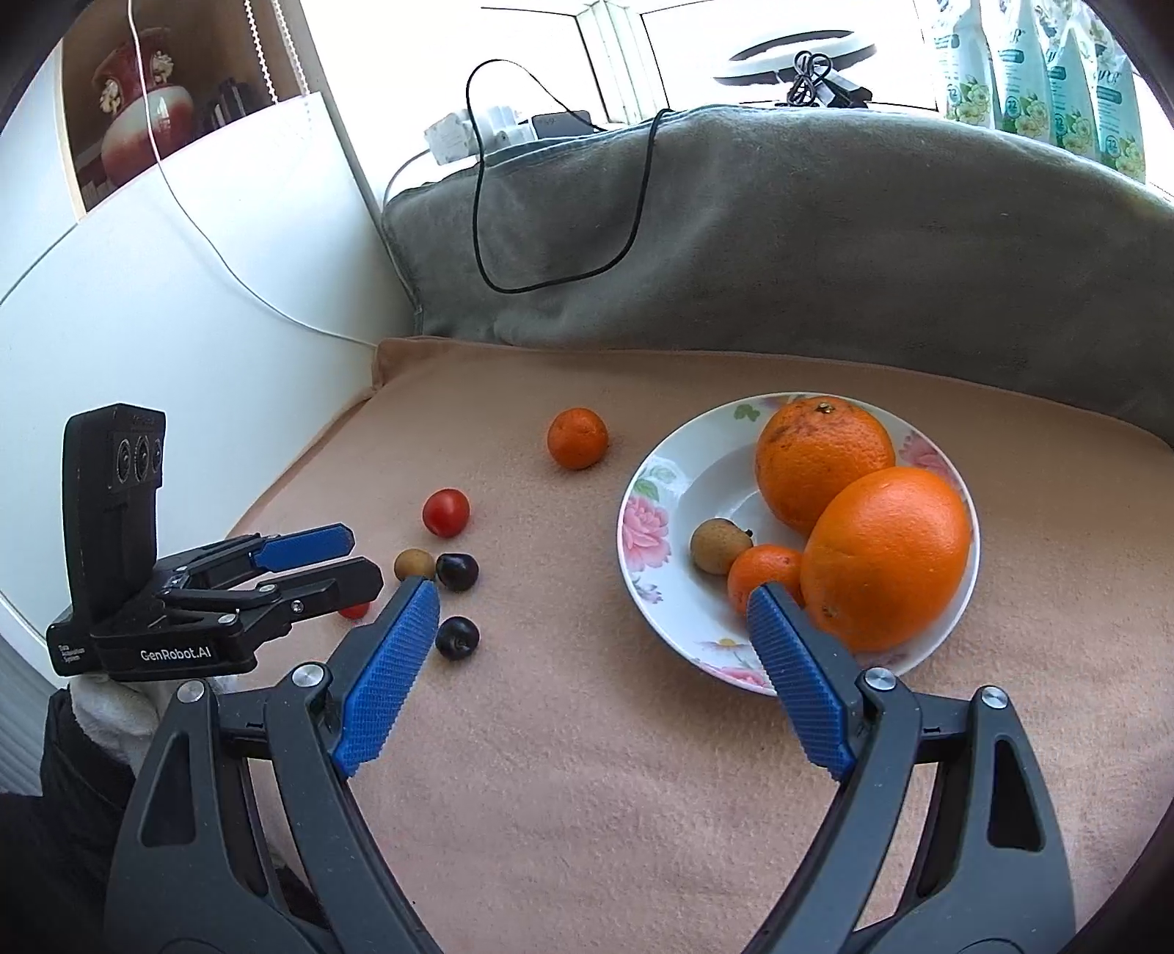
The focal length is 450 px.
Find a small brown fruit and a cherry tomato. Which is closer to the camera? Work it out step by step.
Small brown fruit: at (715, 544), depth ~ 19.9 cm
Cherry tomato: at (446, 511), depth ~ 28.1 cm
Compare the depths: 19.9 < 28.1
Answer: small brown fruit
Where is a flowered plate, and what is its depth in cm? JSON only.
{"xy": [698, 475], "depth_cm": 24.5}
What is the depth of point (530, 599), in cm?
23.5
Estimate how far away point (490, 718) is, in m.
0.184
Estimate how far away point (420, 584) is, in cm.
10.7
